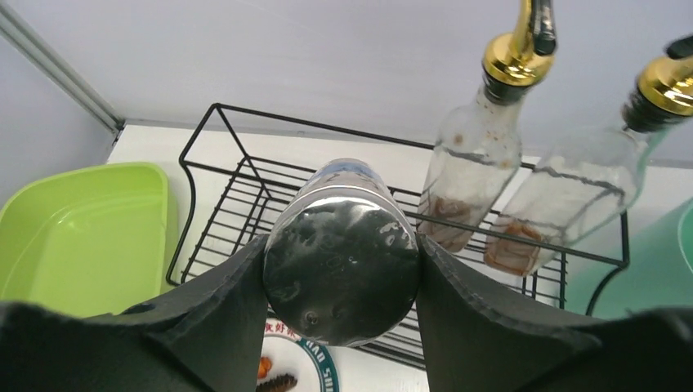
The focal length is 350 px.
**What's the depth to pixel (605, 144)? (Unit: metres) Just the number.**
0.22

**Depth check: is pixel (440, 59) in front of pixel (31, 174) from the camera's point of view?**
yes

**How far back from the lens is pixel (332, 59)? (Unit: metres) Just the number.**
0.53

